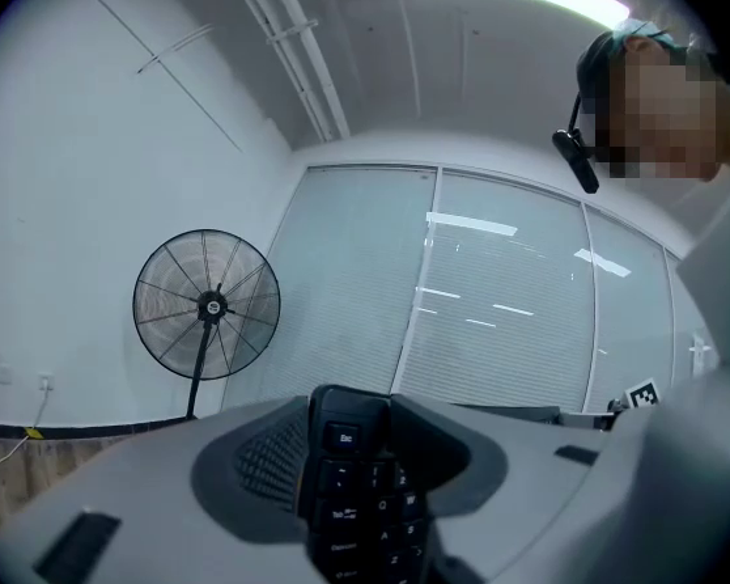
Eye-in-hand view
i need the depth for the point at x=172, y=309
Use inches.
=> 26.9 inches.
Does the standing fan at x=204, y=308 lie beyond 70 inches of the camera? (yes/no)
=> No.
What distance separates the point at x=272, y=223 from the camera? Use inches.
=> 54.1 inches.
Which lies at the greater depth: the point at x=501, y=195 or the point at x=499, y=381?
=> The point at x=501, y=195.
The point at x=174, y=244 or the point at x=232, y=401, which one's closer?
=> The point at x=174, y=244.
